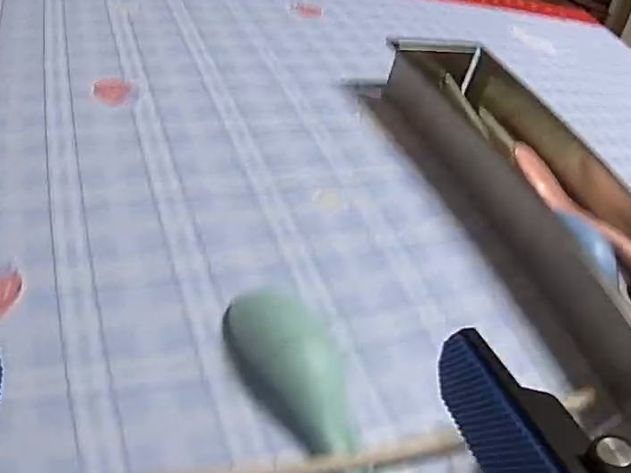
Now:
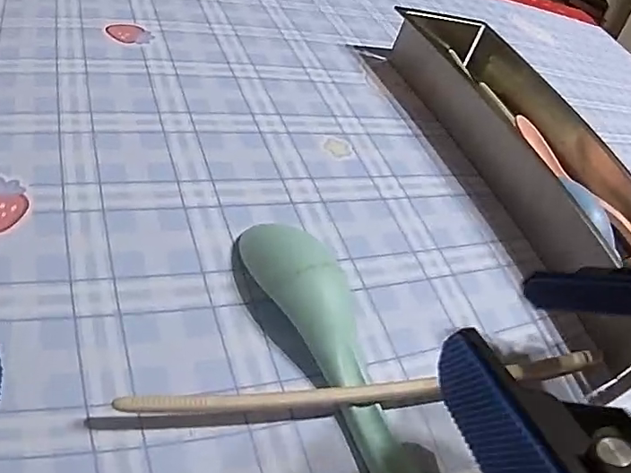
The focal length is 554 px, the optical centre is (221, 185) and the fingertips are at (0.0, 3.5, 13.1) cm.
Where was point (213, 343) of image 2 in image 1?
[206, 418]
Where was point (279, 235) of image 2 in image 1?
[269, 305]
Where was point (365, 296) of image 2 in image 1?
[358, 359]
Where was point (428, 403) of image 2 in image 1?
[423, 463]
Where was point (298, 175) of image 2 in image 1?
[290, 234]
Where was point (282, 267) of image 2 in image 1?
[272, 339]
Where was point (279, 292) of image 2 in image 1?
[269, 366]
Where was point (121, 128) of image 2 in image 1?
[111, 197]
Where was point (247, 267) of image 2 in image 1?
[238, 341]
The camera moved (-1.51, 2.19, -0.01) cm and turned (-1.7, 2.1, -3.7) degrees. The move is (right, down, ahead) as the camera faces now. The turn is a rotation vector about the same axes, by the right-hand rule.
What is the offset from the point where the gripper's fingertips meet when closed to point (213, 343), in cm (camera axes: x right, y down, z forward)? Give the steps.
Match in image 1: (206, 418)
Lens distortion: too large to triangulate
Estimated depth: about 19.1 cm
Right of the camera: about -0.3 cm
Down from the camera: about 5.6 cm
Offset = (right, down, depth) - fingertips = (-0.3, 5.6, 19.1) - (0.0, 3.5, 13.1) = (-0.3, 2.1, 6.0) cm
Would the fingertips close on that exact spot? no
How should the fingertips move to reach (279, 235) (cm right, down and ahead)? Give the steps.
Match in image 1: (269, 305)
Lens distortion: small
Without the rotation = (269, 305) rotated by (1.7, -2.1, 3.7) degrees = (241, 290)
Shift in y = 290 - 235 = 55 px
Pixels from centre = 290 - 185 = 105 px
Depth = (focal length * move down - pixels from centre * move ahead) / shift = (554 * 2.19 - 105 * (-0.01)) / 55 = (1213.26 - (-1.05)) / 55 = 1214.31 / 55 = 22.1 cm
Right of the camera = (x - centre x) * depth / focal length = (279 - 221) * 22.1 / 554 = 2.3 cm
Down from the camera = (y - centre y) * depth / focal length = (235 - 185) * 22.1 / 554 = 2.0 cm
Offset = (right, down, depth) - fingertips = (2.3, 2.0, 22.1) - (0.0, 3.5, 13.1) = (2.3, -1.5, 9.0) cm
Would the fingertips close on that exact spot? no
